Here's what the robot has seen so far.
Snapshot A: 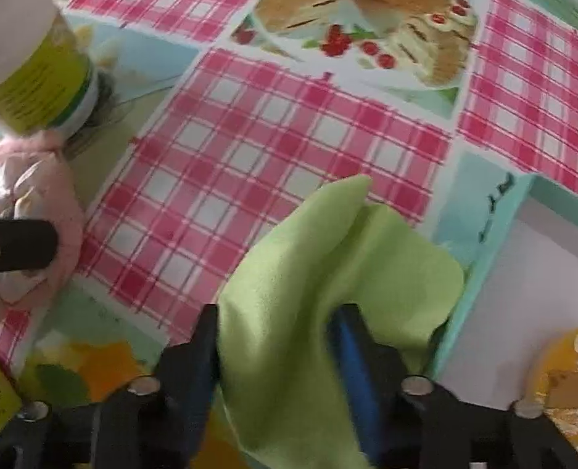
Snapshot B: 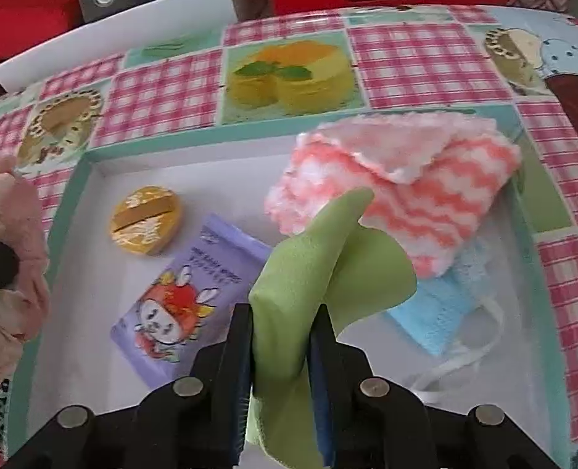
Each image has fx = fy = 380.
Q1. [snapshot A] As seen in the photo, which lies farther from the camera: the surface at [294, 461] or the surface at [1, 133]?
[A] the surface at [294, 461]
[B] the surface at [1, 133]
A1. B

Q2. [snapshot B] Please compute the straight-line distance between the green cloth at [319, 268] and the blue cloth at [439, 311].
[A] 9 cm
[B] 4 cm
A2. A

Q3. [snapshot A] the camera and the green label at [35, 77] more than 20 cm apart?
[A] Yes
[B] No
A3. B

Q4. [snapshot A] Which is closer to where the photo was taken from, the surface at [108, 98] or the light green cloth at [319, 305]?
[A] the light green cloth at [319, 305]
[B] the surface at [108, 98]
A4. A

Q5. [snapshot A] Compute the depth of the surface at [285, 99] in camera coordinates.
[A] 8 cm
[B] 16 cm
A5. B

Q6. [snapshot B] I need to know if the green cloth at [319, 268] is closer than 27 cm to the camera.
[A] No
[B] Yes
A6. B

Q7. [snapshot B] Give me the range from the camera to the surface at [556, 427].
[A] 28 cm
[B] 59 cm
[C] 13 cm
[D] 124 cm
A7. C

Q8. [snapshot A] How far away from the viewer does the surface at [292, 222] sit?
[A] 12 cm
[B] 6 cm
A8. A

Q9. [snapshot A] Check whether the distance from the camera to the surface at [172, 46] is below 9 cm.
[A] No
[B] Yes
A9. A

